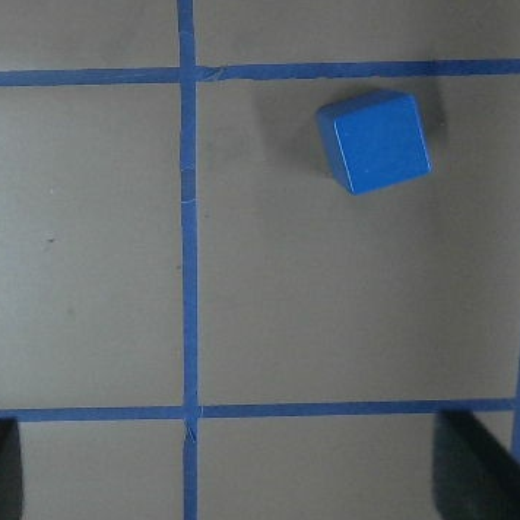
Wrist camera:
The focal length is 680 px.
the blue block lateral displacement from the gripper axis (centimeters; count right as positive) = 10.3
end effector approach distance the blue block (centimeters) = 24.3
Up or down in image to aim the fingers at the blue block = up
